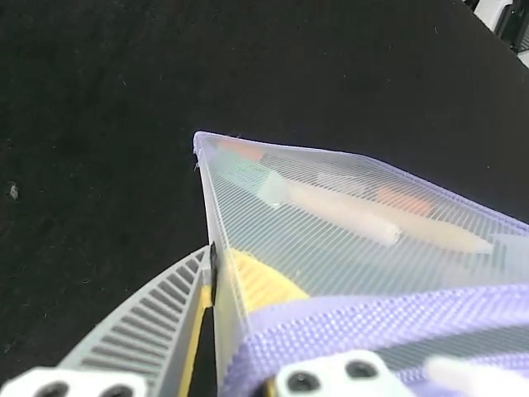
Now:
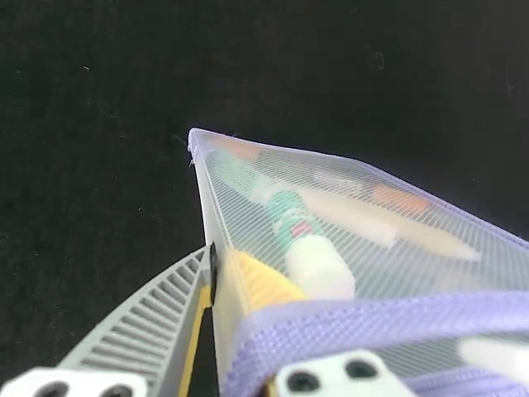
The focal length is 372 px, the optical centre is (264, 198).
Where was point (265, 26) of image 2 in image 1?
[405, 125]
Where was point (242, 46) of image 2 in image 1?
[379, 135]
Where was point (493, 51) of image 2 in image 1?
out of view
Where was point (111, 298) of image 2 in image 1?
hidden
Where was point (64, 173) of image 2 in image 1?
[188, 189]
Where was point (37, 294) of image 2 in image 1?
[118, 292]
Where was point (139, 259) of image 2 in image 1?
hidden
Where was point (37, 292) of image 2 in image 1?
[119, 289]
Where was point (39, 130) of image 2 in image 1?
[183, 142]
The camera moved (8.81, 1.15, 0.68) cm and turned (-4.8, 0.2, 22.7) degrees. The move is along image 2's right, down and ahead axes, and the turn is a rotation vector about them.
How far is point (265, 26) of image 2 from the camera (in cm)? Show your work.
In image 1: (405, 125)
Lens distortion: small
Without the rotation = (405, 125) rotated by (4.8, -0.2, -22.7) degrees = (361, 43)
Shift in x = 361 - 265 = 96 px
Pixels from centre = 361 - 264 = 97 px
Depth = (focal length × move right - pixels from centre × move ahead) / shift = (372 × 8.81 - 97 × 0.68) / 96 = (3277.32 - 65.96) / 96 = 3211.36 / 96 = 33.5 cm
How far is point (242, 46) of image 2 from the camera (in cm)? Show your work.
In image 1: (379, 135)
Lens distortion: small
Without the rotation = (379, 135) rotated by (4.8, -0.2, -22.7) degrees = (340, 63)
Shift in x = 340 - 242 = 98 px
Pixels from centre = 340 - 264 = 76 px
Depth = (focal length × move right - pixels from centre × move ahead) / shift = (372 × 8.81 - 76 × 0.68) / 98 = (3277.32 - 51.68) / 98 = 3225.64 / 98 = 32.9 cm
